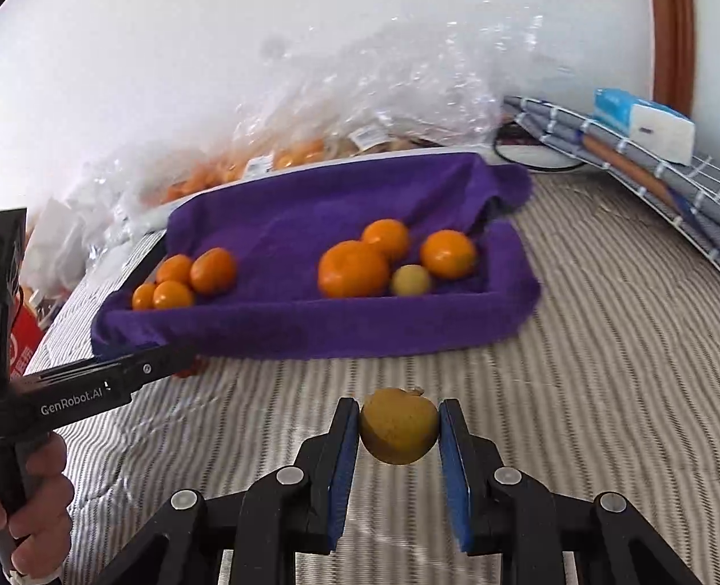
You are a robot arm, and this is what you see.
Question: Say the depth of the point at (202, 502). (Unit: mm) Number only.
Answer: 66

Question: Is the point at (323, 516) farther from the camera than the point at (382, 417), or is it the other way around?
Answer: point at (382, 417)

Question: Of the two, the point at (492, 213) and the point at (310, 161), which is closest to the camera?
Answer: point at (492, 213)

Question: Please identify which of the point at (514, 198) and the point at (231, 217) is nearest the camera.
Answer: point at (514, 198)

